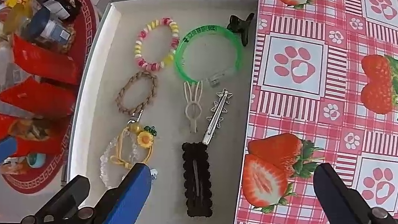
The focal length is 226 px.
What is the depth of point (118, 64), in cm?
27.1
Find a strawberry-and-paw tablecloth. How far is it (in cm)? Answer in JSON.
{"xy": [347, 59], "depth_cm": 24.1}
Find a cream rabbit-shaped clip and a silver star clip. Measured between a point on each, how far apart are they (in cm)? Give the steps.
Cream rabbit-shaped clip: pixel (193, 107), depth ≈ 24.5 cm
Silver star clip: pixel (216, 117), depth ≈ 23.4 cm
Gap across the image ≈ 2.8 cm
Depth gap = 24.5 − 23.4 = 1.1 cm
Straight-line distance = √(gap across the image² + depth gap²) = √(2.8² + 1.1²) = 3.0 cm
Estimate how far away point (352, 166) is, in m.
0.218
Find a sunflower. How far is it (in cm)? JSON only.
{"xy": [144, 139], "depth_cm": 23.3}
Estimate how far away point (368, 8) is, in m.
0.250
